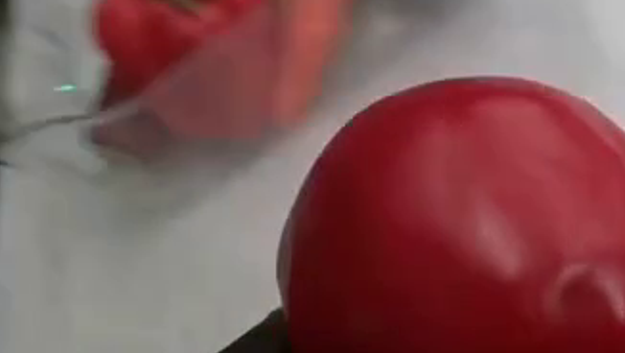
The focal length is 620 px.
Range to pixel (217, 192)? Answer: It's about 314 millimeters away.
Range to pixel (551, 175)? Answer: It's about 74 millimeters away.
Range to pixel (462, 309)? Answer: It's about 71 millimeters away.
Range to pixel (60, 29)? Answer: It's about 393 millimeters away.
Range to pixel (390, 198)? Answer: It's about 78 millimeters away.
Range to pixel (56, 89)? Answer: It's about 378 millimeters away.
